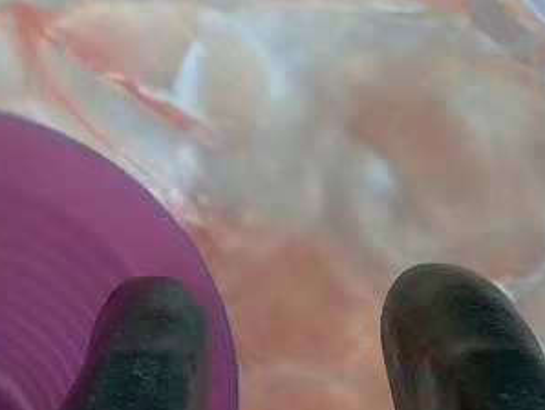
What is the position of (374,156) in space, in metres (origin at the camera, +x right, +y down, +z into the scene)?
(0.036, -0.017, 0.270)

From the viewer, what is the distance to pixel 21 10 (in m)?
0.226

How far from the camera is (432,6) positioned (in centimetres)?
33.8

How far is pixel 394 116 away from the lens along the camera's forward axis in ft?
0.942

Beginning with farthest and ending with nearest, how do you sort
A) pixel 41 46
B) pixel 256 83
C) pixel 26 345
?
pixel 256 83, pixel 41 46, pixel 26 345

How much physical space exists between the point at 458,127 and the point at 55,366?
200 mm

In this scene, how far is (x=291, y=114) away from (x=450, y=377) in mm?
189

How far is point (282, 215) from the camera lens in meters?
0.235

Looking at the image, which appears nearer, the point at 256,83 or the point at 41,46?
the point at 41,46

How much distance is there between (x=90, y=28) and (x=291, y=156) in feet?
0.249

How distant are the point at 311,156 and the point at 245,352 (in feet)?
0.260

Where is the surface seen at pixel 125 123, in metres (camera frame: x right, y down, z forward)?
(-0.044, -0.024, 0.224)

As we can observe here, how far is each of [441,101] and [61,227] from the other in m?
0.197

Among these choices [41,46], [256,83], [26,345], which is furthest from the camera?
[256,83]

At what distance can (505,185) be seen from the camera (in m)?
0.300

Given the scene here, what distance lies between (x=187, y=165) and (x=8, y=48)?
0.202ft

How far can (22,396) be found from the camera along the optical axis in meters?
0.156

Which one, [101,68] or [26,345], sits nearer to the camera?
[26,345]

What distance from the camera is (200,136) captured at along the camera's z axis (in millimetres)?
235

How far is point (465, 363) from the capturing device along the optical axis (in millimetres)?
79

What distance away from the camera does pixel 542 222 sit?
0.983ft

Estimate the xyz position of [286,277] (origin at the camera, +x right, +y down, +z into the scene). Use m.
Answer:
(0.004, 0.022, 0.224)
